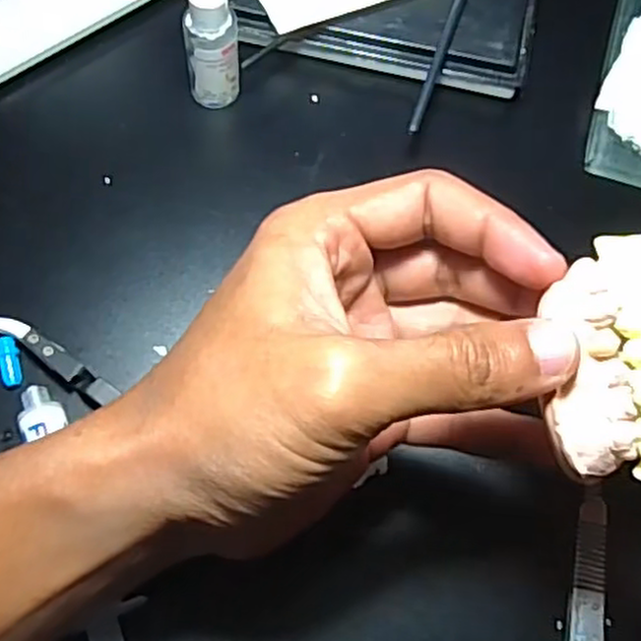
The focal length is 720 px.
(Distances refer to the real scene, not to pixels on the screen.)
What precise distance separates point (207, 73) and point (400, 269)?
144 millimetres

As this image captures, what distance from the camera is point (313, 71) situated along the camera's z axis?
34.6 centimetres

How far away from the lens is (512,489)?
0.280 meters

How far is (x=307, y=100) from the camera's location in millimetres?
340

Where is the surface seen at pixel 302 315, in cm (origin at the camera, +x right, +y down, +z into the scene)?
(-0.5, -0.1, 18.9)

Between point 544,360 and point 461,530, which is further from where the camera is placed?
point 461,530

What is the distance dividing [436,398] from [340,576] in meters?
0.118

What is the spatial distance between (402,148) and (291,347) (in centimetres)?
18.7

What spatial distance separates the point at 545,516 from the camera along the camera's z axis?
275mm

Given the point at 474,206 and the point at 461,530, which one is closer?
the point at 474,206

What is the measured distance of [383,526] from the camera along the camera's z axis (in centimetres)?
27.4

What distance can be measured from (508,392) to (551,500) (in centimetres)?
11.3

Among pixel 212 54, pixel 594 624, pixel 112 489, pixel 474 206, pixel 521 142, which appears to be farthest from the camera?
pixel 521 142

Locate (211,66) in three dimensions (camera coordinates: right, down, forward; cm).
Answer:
(-4.8, -11.1, 30.8)

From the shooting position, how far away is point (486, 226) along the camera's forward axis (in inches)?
8.06

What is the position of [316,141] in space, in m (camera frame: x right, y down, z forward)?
(-0.002, -0.083, 0.332)

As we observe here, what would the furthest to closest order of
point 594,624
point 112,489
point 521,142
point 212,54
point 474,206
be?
1. point 521,142
2. point 212,54
3. point 594,624
4. point 474,206
5. point 112,489

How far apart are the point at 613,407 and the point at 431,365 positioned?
0.050 metres

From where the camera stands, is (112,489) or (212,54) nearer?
(112,489)

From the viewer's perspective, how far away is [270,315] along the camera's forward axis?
0.185 metres

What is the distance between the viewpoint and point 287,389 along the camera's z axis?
0.167 meters

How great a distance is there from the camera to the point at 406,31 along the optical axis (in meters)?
0.332

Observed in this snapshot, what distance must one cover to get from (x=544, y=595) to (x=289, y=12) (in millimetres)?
263
